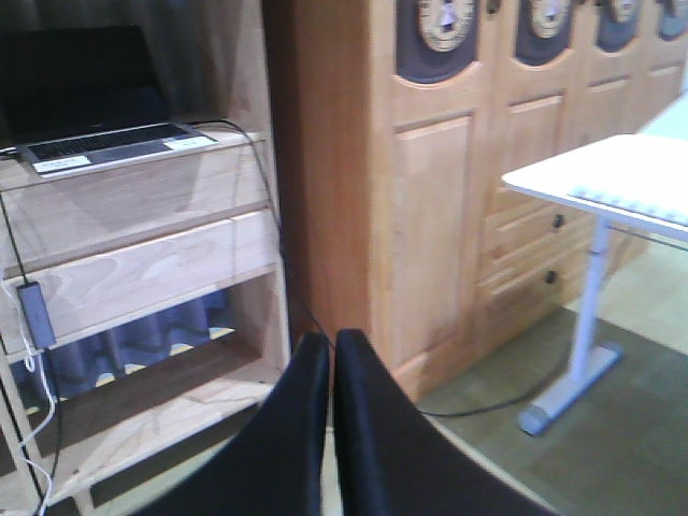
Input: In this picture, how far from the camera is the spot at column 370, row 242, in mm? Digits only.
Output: 1163
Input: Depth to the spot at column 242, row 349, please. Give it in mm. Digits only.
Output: 1520
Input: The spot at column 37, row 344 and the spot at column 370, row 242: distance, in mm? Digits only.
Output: 664
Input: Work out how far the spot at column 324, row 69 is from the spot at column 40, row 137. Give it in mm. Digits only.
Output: 570
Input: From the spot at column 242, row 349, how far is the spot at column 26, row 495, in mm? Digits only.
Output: 602
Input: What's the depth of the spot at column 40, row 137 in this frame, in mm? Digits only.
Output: 1029
